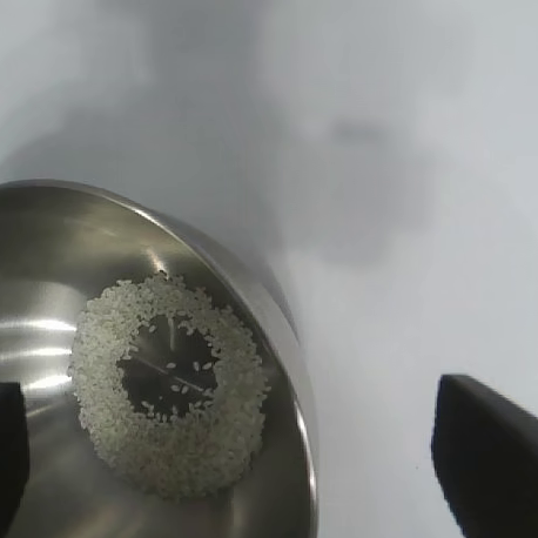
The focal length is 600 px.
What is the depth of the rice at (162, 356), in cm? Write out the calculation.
Actual size ≈ 10.5 cm
Edge pixels: (144, 281), (196, 495)
Size in the image = √((196 − 144)² + (495 − 281)²) = 220 px
Distance = focal length × actual size / size in the image = 600 × 10.5 / 220 = 28.6 cm
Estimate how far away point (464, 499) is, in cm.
10.9
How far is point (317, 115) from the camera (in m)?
0.263
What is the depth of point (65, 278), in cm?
28.9
